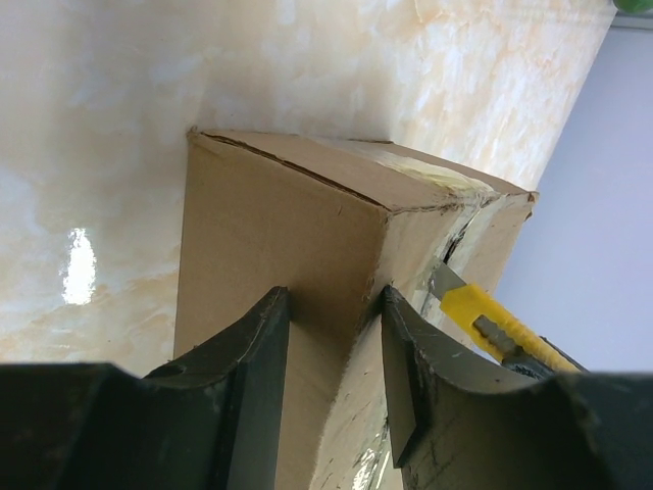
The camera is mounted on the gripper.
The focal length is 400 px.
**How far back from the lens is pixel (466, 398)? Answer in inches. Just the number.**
1.9

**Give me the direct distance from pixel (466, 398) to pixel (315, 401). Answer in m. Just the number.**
0.110

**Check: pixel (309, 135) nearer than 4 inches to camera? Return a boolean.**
false

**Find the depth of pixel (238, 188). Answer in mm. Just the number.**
155

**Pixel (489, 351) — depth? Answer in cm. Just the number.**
18.3

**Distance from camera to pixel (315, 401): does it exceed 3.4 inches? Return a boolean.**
true

